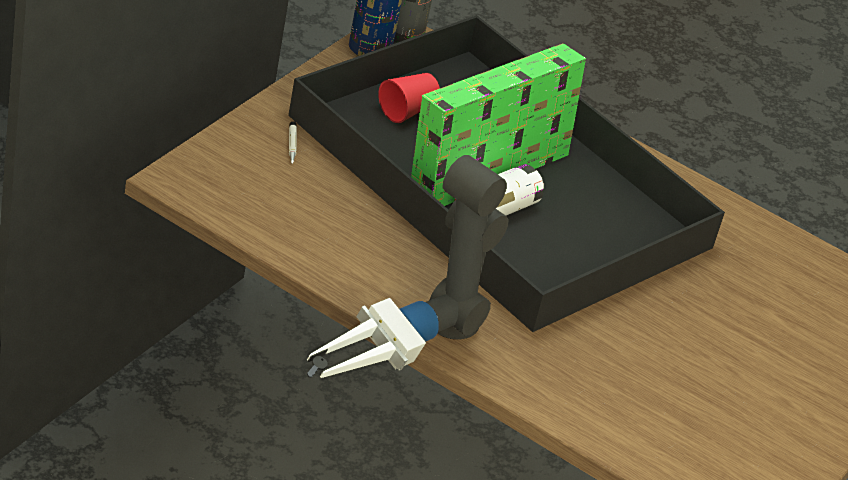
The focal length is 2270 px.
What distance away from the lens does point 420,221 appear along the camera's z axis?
3.515m

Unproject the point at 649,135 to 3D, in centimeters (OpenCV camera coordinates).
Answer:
(51.7, -23.9, 519.3)

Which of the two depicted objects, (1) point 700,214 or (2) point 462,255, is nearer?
(2) point 462,255

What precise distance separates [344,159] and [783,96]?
2.058m

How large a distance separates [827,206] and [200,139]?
6.421ft

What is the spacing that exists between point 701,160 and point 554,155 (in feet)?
4.936

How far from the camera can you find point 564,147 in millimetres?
3715

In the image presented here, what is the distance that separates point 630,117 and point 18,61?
2.054 meters

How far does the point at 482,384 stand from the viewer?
10.767ft

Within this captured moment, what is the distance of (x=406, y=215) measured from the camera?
353.8 centimetres

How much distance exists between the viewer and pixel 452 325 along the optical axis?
10.731ft

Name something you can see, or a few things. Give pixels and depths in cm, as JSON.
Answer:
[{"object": "cup", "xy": [405, 95], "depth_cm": 368.0}, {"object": "box", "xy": [500, 118], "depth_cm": 355.4}]

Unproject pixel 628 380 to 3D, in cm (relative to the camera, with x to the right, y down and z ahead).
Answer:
(30.2, 20.7, 334.3)

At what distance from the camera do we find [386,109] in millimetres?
3739

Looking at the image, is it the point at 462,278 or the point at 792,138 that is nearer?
the point at 462,278

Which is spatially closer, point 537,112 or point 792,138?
point 537,112

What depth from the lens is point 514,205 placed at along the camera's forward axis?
355.5 centimetres

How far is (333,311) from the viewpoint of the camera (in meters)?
3.367
